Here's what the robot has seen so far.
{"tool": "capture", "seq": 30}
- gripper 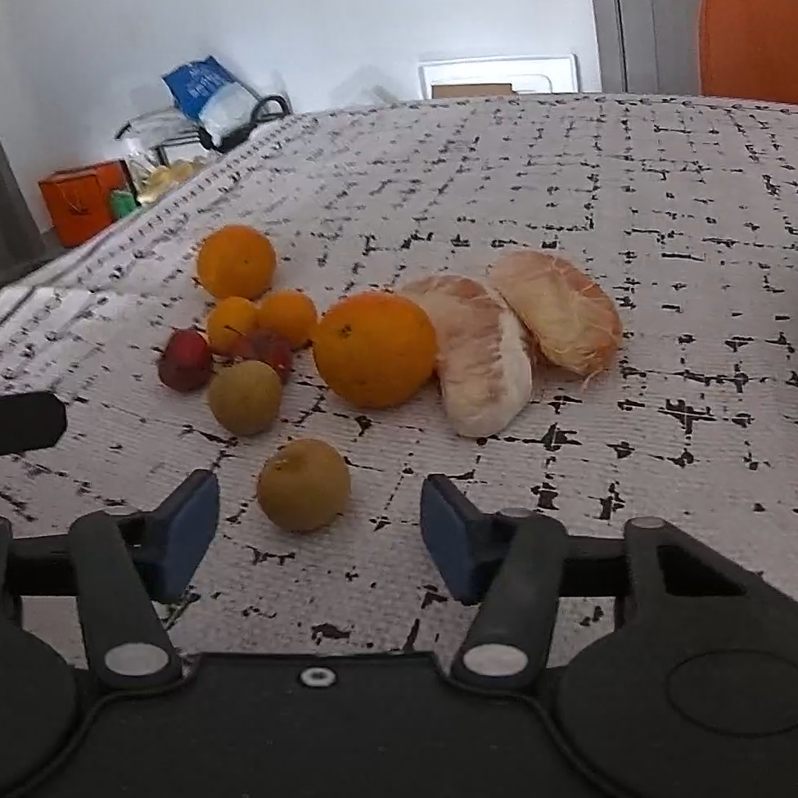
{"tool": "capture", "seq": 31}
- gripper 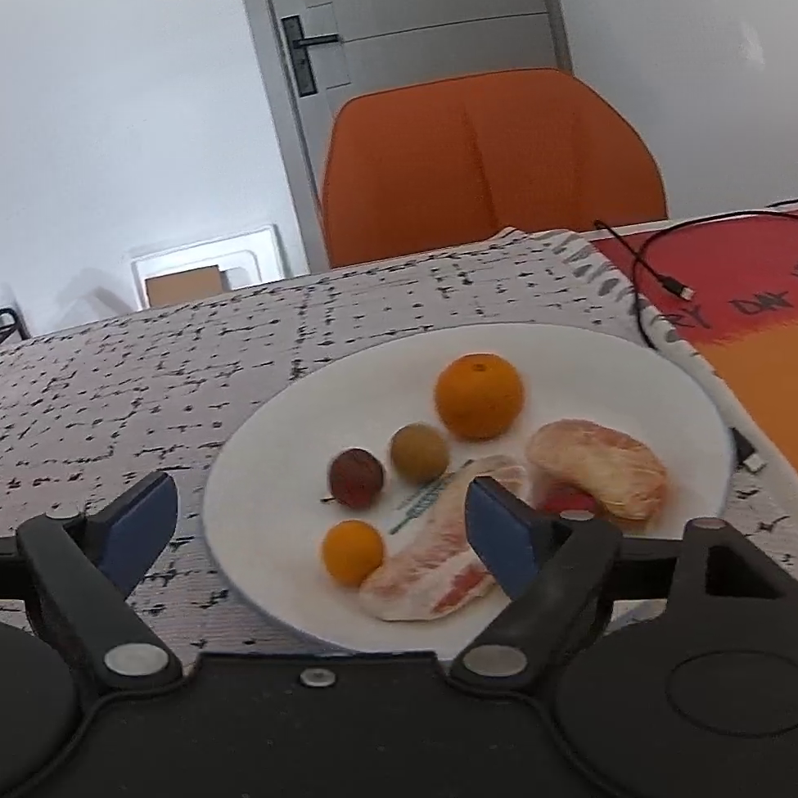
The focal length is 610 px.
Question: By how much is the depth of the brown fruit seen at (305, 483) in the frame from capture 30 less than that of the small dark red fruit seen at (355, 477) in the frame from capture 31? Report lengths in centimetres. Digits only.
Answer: 8.1

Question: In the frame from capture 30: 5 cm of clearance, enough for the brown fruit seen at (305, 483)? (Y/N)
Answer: Y.

